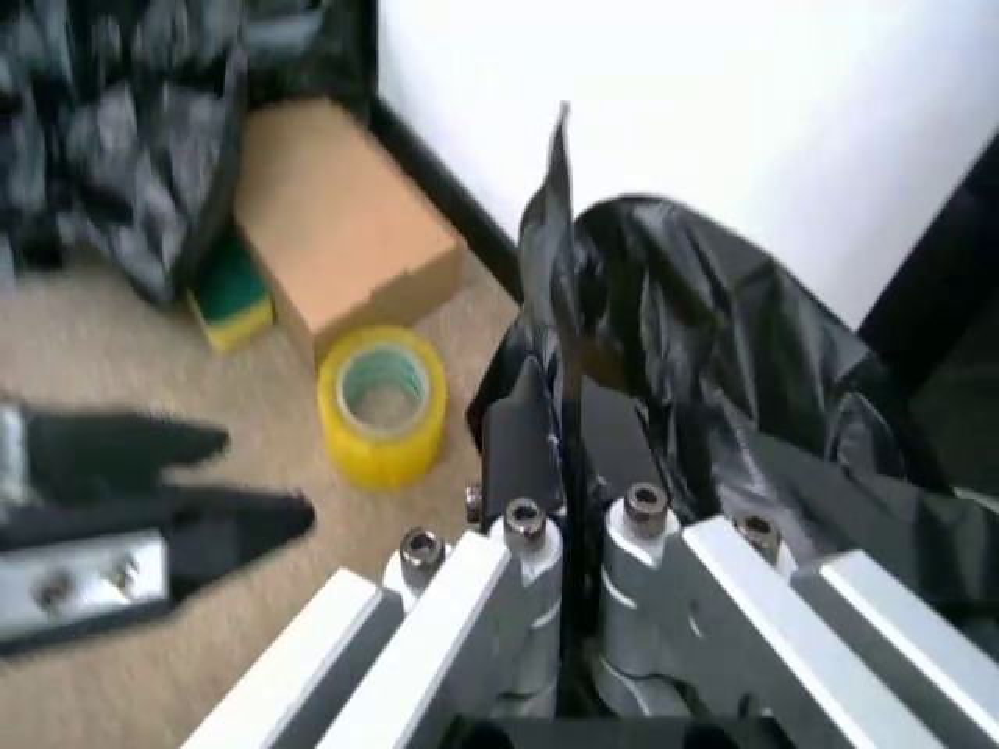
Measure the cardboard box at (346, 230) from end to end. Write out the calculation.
Physical size ~ 28.0 cm
Endpoints: (287, 103), (389, 321)
Size in pixels = sqrt((389 - 287)**2 + (321 - 103)**2) = 241 px
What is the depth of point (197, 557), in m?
0.11
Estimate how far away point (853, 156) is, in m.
0.32
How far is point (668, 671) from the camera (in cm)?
8.8
